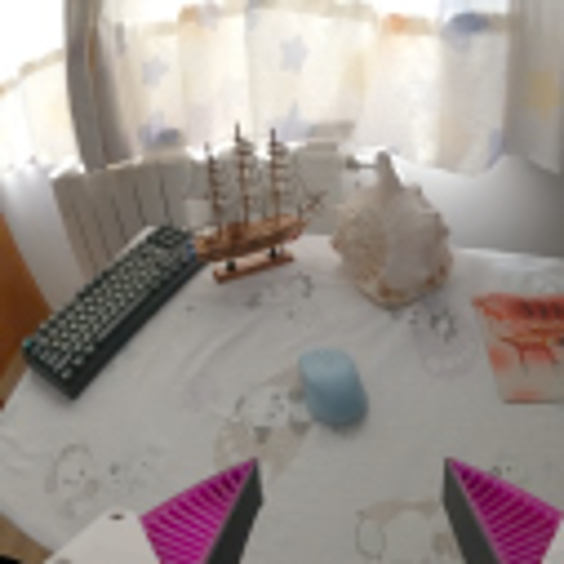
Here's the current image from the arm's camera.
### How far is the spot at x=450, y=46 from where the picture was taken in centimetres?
around 53.6 cm

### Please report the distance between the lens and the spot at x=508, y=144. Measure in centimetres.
around 68.9 cm

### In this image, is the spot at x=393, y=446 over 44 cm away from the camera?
nope

